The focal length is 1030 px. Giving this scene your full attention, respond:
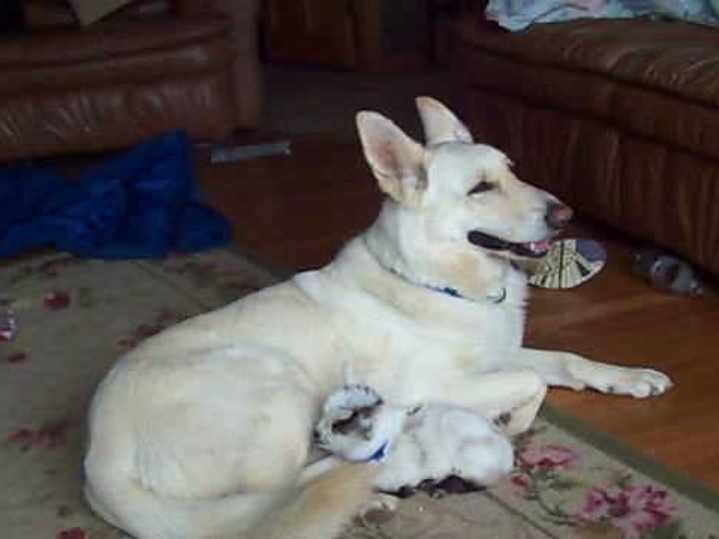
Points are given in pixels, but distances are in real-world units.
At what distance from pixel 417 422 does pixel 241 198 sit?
2239mm

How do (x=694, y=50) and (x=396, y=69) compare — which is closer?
(x=694, y=50)

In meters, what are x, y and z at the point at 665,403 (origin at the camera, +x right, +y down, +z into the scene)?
(0.60, 0.26, 2.04)

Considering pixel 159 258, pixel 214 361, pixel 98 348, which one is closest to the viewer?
pixel 214 361

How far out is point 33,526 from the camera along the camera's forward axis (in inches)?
69.8

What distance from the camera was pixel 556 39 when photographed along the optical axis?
10.1ft

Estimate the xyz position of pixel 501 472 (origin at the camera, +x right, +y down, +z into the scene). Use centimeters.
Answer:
(24, 35, 176)

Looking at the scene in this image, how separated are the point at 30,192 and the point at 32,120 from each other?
92 cm

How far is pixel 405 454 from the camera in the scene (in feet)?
5.69

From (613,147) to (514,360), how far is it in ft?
3.65

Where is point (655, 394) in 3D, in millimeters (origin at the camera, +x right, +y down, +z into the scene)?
(589, 249, 2066)

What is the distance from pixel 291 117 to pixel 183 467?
153 inches

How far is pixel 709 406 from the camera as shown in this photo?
2021 mm

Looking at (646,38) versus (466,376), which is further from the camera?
(646,38)

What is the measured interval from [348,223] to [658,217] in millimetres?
1087

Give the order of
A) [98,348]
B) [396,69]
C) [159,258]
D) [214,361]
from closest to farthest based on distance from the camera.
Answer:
[214,361] → [98,348] → [159,258] → [396,69]

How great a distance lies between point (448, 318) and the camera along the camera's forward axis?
1.90m

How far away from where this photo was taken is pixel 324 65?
22.2ft

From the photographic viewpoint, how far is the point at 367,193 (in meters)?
3.81

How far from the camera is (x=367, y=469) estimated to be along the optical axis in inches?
57.8

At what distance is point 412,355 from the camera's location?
1859 millimetres

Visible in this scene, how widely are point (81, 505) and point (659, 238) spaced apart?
5.49ft

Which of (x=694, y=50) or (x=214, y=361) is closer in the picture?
(x=214, y=361)
